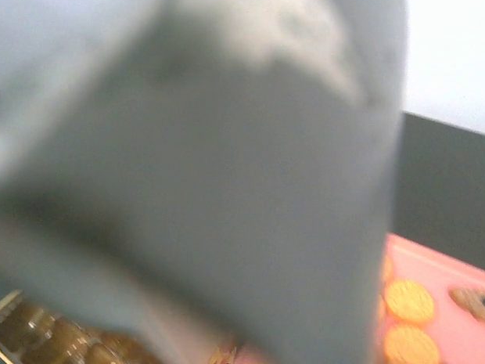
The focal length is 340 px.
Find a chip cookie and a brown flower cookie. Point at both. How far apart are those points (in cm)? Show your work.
Chip cookie: pixel (407, 297), depth: about 33.0 cm
Brown flower cookie: pixel (476, 300), depth: about 32.8 cm
Gap across the image: about 6.8 cm
Depth gap = 33.0 - 32.8 = 0.2 cm
Distance = sqrt(gap across the image^2 + depth gap^2) = sqrt(6.8^2 + 0.2^2) = 6.8 cm
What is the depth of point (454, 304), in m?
0.334
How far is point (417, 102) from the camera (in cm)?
60.6
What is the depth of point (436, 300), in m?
0.337
